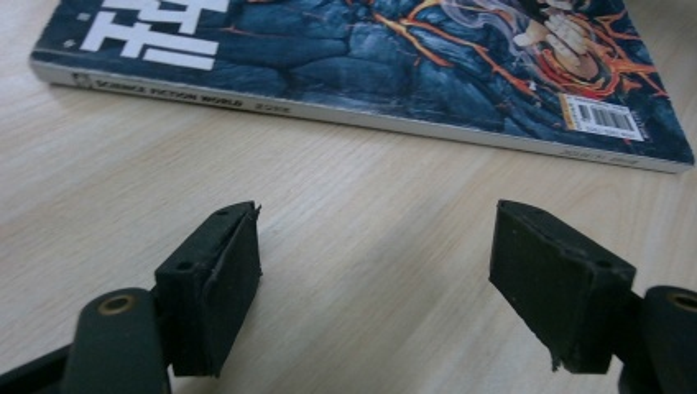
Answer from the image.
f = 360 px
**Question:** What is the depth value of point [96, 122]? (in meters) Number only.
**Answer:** 0.115

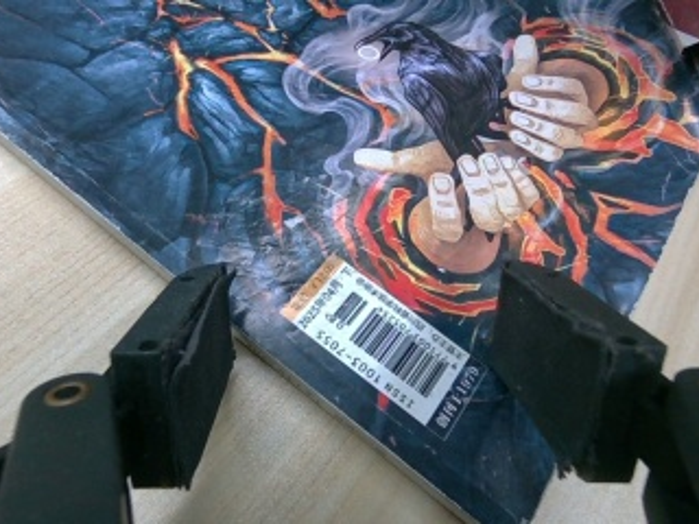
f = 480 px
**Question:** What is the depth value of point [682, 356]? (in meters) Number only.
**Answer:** 0.123

